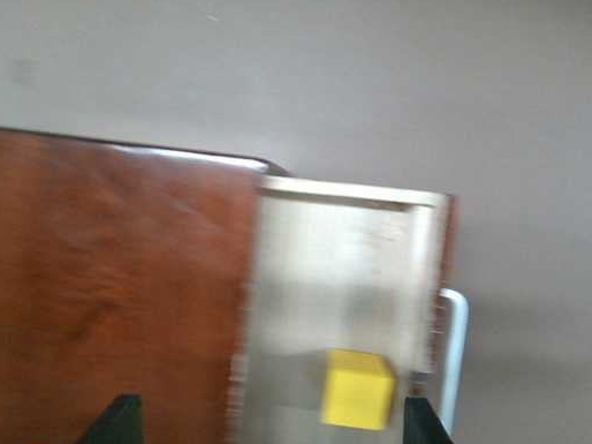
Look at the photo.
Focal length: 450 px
Measured across, the block located at [361, 382] comes to 5.6 cm.
